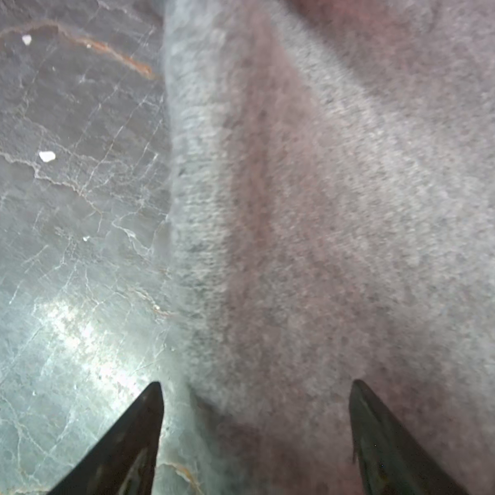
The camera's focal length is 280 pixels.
Could you estimate how far the plain grey felt cloth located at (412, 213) is from the fingertips of the gripper, in cm? A rough figure will do.

11

